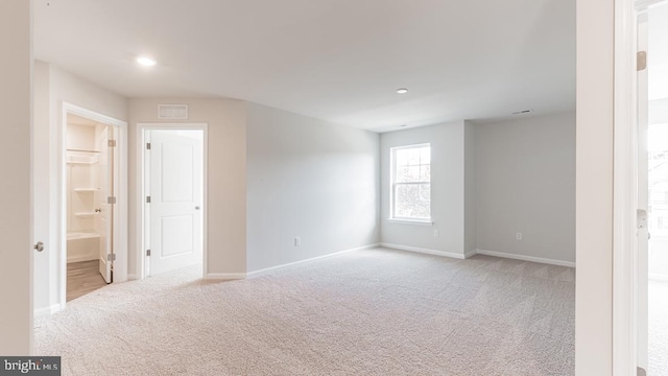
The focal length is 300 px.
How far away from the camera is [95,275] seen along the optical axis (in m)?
4.23

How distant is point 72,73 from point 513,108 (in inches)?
218

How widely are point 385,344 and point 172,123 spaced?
3.66 metres

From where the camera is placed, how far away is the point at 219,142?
4008 mm

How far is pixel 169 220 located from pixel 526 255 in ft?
18.8

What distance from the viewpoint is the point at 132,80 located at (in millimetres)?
3312

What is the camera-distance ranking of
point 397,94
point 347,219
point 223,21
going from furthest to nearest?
point 347,219
point 397,94
point 223,21

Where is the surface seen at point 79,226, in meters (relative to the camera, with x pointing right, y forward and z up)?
(-4.59, 5.40, -0.69)

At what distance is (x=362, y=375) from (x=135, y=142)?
3.91m

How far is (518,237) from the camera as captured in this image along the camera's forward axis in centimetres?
513

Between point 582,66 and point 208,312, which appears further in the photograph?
point 208,312

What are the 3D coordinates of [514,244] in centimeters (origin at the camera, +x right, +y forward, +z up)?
(312, 518, -99)

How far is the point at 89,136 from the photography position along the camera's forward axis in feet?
17.9

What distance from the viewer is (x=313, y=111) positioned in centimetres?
463

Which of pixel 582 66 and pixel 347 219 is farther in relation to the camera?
pixel 347 219

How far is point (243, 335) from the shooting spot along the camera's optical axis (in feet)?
7.98

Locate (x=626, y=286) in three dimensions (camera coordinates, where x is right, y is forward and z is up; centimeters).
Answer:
(132, 135, -44)

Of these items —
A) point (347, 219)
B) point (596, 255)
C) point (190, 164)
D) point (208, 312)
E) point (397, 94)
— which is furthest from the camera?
point (347, 219)

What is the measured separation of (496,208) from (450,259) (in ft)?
4.24

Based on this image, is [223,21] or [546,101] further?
[546,101]

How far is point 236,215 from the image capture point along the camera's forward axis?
401 centimetres

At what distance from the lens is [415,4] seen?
1966 mm

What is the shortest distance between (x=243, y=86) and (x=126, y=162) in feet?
6.30
